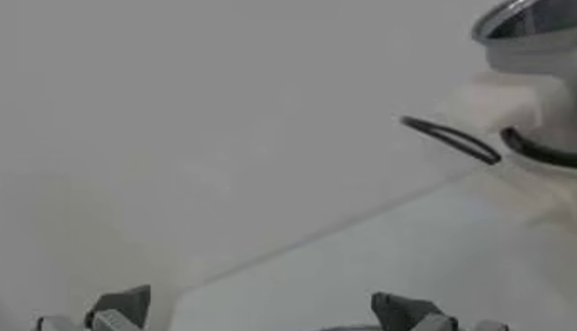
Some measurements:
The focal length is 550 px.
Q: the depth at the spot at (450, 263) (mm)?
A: Roughly 565 millimeters from the viewpoint.
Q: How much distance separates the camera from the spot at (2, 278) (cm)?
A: It's roughly 66.6 centimeters from the lens.
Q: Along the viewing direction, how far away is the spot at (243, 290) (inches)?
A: 25.7 inches, roughly.
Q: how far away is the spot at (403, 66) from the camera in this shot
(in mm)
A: It's roughly 677 millimeters from the lens.
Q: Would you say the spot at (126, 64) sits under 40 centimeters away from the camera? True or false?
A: False
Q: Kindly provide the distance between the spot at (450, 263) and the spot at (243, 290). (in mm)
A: They're about 238 millimeters apart.
